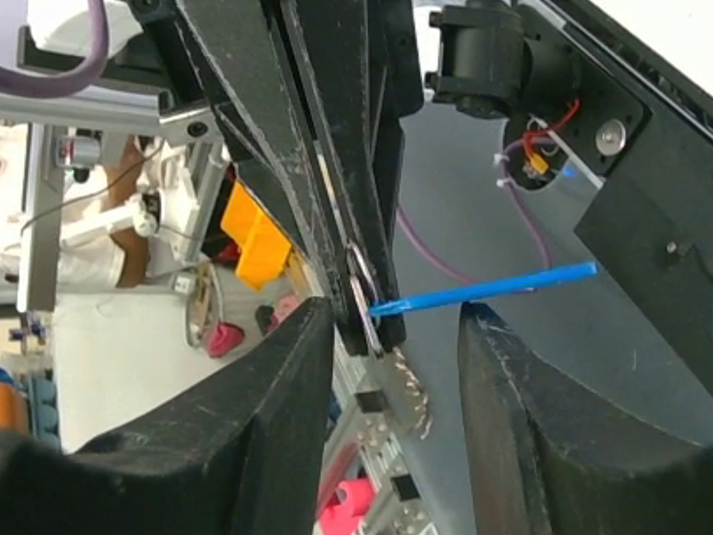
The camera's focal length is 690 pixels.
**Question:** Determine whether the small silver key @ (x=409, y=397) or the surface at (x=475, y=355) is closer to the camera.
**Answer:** surface at (x=475, y=355)

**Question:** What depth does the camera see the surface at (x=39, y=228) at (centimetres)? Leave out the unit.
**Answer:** 95.6

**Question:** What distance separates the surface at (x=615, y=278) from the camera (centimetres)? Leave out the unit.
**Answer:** 55.0

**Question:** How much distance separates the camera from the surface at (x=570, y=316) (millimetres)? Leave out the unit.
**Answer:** 598

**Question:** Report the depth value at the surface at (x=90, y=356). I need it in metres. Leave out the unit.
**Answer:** 2.962

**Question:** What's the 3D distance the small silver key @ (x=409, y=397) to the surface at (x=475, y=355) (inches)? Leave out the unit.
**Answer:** 28.0

